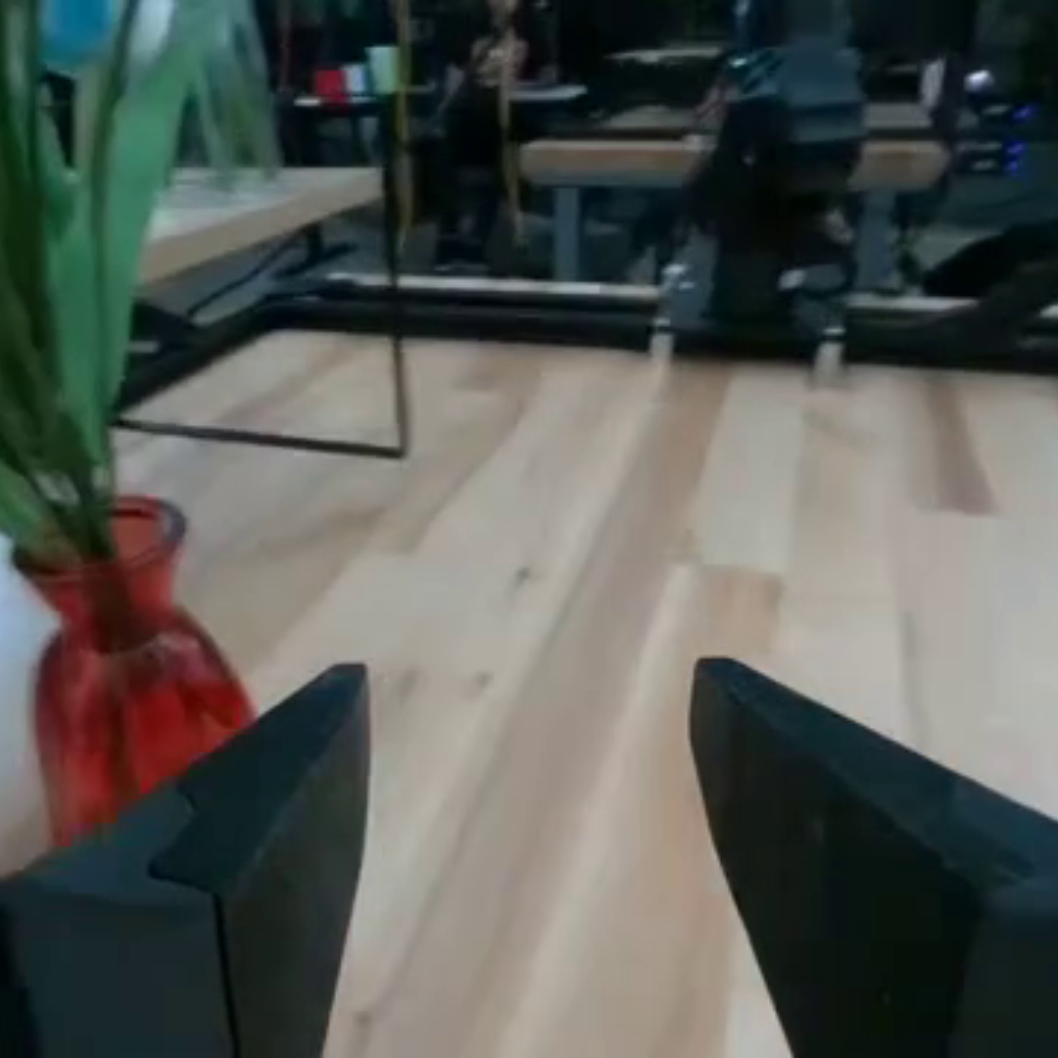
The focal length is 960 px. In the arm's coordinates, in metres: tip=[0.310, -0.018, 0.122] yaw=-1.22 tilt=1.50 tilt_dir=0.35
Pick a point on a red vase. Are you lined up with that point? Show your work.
Red vase: pixel (127, 692)
Where the gripper would land if it went straight down: below the picture
Error right in the picture ≈ -0.080 m
Error up in the picture ≈ 0.082 m
Picture right, in the arm's axes = (cos(yaw), sin(yaw)) = (cos(-1.22), sin(-1.22)) = (0.344, -0.939)
Picture up, in the arm's axes = (-sin(yaw), cos(yaw)) = (0.939, 0.344)
Move = error right × picture right + error up × picture up = -0.080 × (0.344, -0.939) + 0.082 × (0.939, 0.344) = (0.049, 0.103) m
Target = tip + move = (0.310, -0.018) + (0.049, 0.103) = (0.359, 0.085) m
Distance to move = √(0.049² + 0.103²) = 0.114 m
Lined up (within 0.02 m)? 0.114 ≥ 0.02, so no
